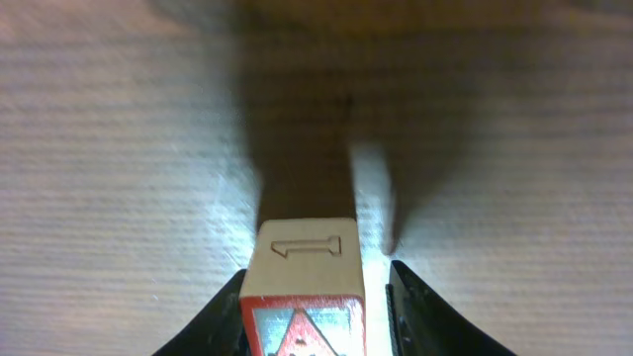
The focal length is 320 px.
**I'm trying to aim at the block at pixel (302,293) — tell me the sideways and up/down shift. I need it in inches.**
0.1 left, then 0.5 up

